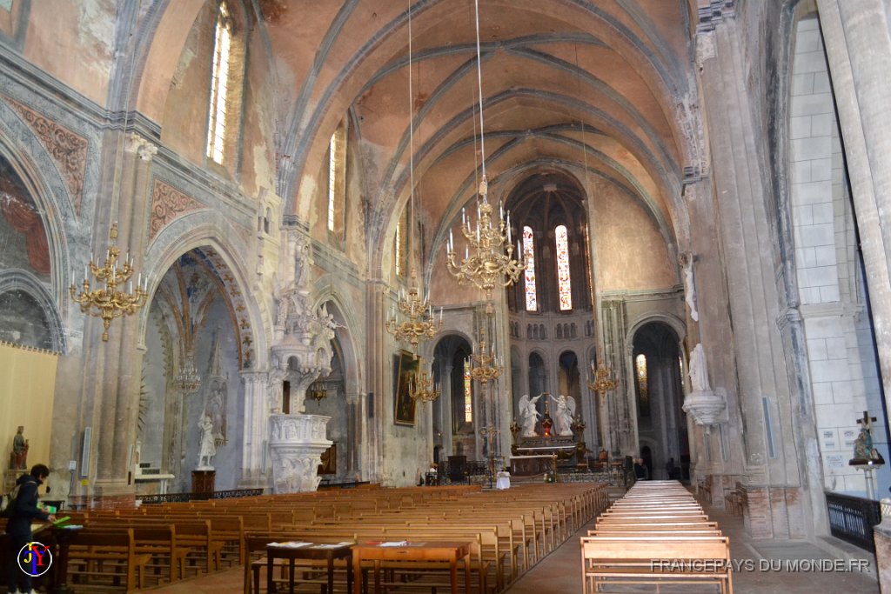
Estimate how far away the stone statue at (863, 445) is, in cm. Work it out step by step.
Endpoints: (865, 426), (861, 459)
Actual size ~ 34.8 cm
Size in the image = sqrt((865 - 861)**2 + (459 - 426)**2) = 33 px
Focal length ~ 710 px
Depth = focal length * actual size / size in the image = 710 * 34.8 / 33 = 748.7 cm
